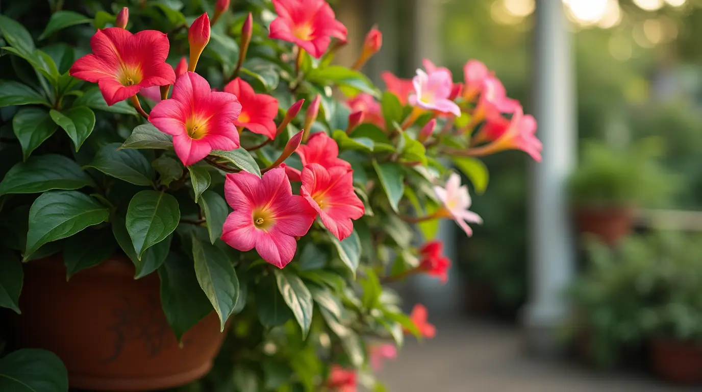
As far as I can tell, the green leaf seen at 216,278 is seventy centimetres from the camera.
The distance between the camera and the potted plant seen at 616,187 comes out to two hundred seventy-nine centimetres.
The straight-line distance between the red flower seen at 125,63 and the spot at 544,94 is two hundred thirty-one centimetres.
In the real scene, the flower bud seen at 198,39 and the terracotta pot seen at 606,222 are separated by two hundred thirty-two centimetres, point to point.
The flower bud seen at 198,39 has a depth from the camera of seventy centimetres.
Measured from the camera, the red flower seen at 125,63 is sixty-eight centimetres away.
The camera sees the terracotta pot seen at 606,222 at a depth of two hundred eighty-three centimetres.
